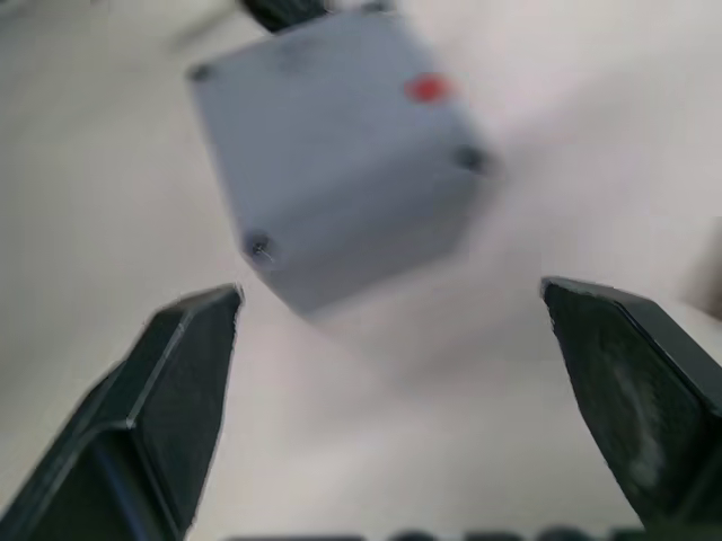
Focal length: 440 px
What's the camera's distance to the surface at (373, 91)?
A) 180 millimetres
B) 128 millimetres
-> B) 128 millimetres
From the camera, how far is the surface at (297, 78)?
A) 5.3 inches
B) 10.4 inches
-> A) 5.3 inches
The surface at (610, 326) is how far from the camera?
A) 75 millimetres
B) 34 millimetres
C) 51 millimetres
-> A) 75 millimetres
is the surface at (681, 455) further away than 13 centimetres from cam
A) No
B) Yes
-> A) No
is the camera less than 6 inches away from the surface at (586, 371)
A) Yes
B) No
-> A) Yes
